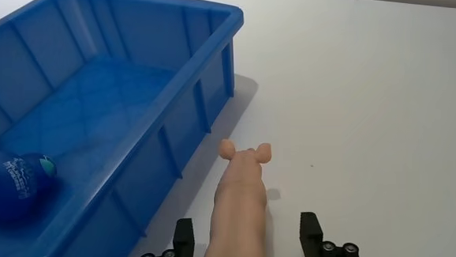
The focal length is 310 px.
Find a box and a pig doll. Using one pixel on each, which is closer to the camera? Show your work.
Box: pixel (230, 25), depth ≈ 22.2 cm
Pig doll: pixel (239, 215), depth ≈ 15.1 cm
Compare the depths: 15.1 < 22.2
Answer: pig doll
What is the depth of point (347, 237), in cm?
19.3
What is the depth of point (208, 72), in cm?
21.7
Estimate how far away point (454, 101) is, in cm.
26.9
